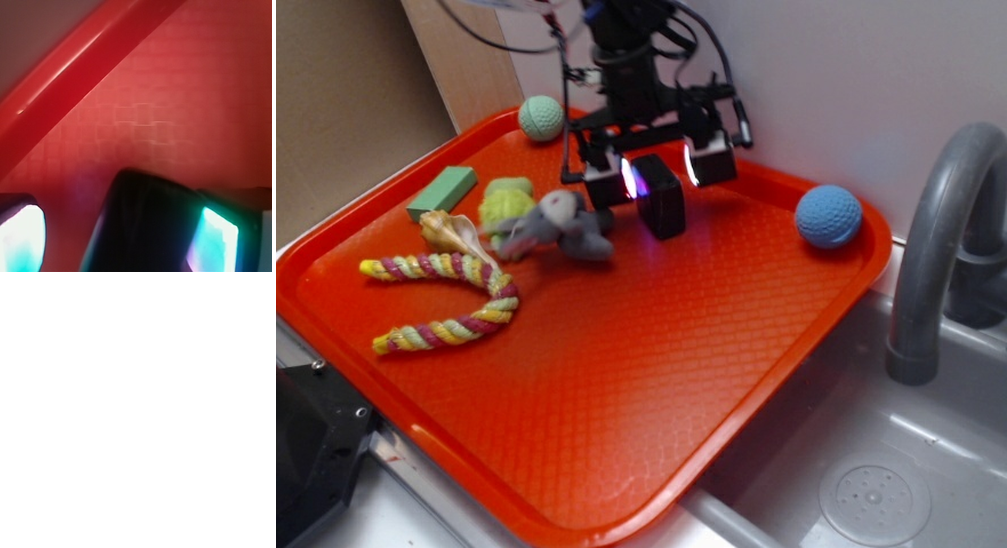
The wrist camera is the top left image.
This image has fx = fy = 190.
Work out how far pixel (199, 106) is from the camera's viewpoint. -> approx. 4.0 inches
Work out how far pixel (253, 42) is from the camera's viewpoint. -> approx. 4.2 inches
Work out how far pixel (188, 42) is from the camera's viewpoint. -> approx. 4.1 inches
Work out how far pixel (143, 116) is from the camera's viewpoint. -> approx. 4.0 inches
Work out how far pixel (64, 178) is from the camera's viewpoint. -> approx. 3.8 inches
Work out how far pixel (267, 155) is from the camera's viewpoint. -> approx. 4.1 inches
